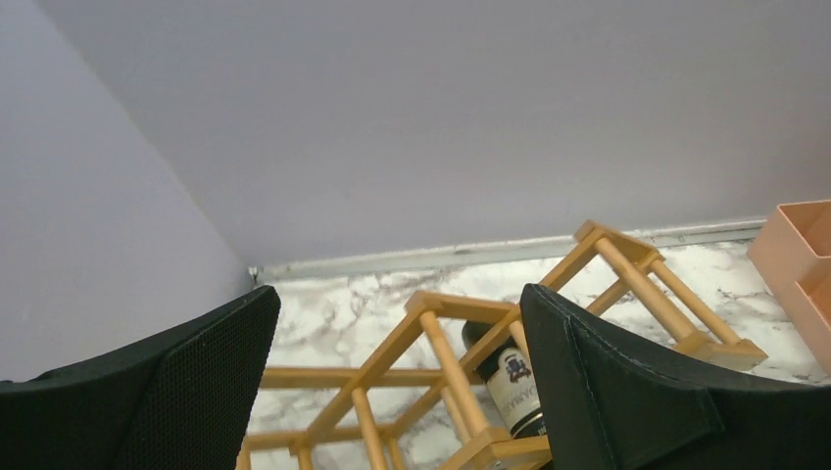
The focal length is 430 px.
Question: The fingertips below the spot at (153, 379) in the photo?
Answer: no

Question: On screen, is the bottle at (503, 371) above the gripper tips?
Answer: no

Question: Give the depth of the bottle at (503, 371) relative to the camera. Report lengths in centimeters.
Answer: 40.5 cm

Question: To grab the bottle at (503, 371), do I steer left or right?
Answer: right

